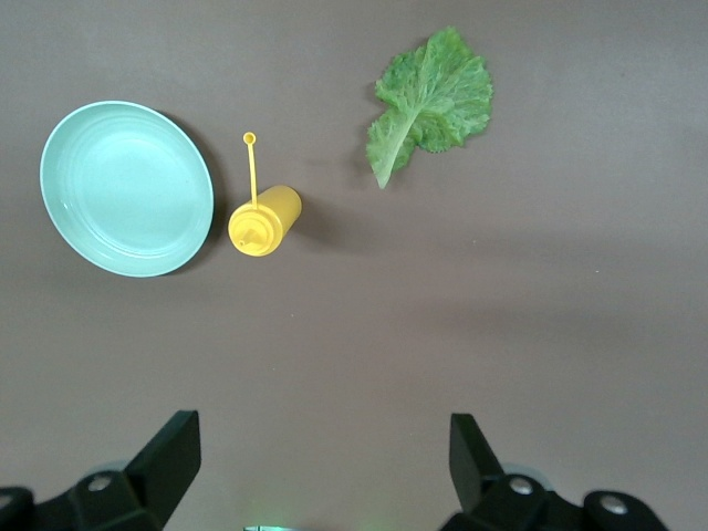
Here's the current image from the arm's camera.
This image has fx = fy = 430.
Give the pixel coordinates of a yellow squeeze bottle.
(264, 220)
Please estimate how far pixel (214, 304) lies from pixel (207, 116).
9.0 inches
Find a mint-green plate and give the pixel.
(127, 188)
